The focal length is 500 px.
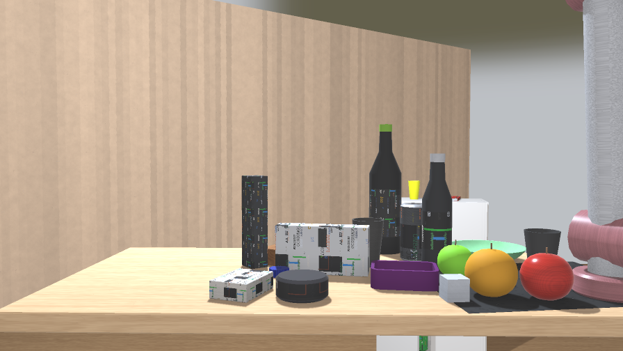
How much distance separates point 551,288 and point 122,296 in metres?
0.669

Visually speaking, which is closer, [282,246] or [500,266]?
[500,266]

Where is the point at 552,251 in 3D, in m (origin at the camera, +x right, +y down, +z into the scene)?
(0.466, 0.147, 0.967)

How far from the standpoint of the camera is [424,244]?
3.311 feet

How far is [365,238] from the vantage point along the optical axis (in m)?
0.935

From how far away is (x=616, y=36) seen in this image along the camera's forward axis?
2.513 ft

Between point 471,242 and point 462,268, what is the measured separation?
28.1 cm

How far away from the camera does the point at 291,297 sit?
0.766 metres

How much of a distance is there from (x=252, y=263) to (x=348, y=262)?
197 mm

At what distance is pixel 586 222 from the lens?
0.823 m

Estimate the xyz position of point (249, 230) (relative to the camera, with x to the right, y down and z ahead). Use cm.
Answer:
(-12.5, 11.1, 100.7)

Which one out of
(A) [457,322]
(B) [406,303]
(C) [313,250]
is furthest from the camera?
(C) [313,250]

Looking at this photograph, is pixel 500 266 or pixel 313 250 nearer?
pixel 500 266

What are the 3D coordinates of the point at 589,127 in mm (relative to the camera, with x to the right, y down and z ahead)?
(447, -78, 806)

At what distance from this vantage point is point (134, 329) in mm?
718

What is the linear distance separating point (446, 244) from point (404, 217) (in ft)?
0.383

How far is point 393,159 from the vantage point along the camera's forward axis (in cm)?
116.8

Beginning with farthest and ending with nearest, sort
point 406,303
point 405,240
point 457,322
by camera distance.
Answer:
point 405,240 > point 406,303 > point 457,322

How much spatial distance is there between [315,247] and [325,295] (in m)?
0.178

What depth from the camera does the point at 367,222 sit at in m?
1.005

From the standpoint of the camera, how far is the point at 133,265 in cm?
103.3

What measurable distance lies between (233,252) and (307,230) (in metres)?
0.292

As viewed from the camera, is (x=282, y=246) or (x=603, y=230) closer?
(x=603, y=230)
